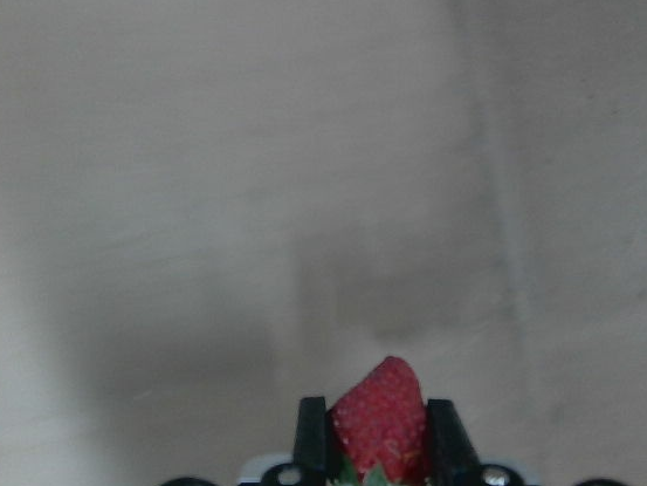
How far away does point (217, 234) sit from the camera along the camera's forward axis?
17.8 cm

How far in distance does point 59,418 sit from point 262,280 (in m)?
0.09

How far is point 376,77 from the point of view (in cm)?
16.7

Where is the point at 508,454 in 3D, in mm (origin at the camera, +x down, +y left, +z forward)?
(75, -66, 191)

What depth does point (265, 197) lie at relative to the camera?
0.17 meters

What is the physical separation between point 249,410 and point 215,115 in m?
0.10

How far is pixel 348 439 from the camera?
0.14 m

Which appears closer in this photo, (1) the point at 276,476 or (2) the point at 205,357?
(1) the point at 276,476

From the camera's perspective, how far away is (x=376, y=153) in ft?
0.56

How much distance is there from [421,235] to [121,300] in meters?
0.10

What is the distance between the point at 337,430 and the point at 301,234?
2.51 inches

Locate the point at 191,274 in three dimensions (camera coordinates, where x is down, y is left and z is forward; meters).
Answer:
(0.010, 0.044, 0.181)

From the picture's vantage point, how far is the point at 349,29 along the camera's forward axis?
16.5cm

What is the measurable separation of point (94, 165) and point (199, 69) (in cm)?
4.6

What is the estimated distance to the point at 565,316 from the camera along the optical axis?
0.18 meters

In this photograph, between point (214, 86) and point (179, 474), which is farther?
point (179, 474)

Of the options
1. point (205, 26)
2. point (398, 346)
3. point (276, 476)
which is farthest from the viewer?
point (398, 346)

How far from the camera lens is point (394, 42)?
166 mm

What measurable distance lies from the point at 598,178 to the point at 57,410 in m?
0.20

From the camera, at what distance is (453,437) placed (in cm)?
12.2

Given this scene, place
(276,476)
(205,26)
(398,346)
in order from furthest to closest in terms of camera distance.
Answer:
(398,346) → (205,26) → (276,476)

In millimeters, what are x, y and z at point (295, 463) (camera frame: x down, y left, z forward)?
(46, 6, 112)

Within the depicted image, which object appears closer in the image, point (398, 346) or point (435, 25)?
point (435, 25)
